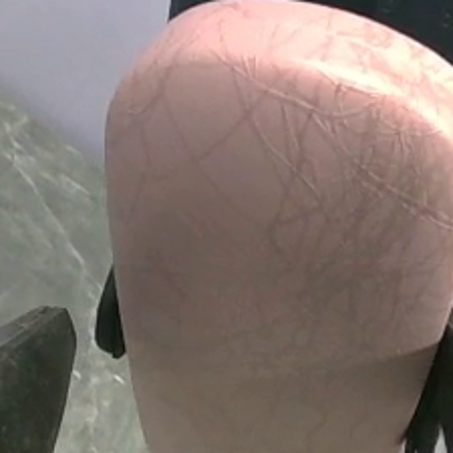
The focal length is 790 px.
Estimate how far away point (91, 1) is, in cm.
77.3
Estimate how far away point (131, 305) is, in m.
0.140
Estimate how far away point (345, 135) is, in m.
0.104
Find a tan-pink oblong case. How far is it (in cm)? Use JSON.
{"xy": [303, 156], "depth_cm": 10.6}
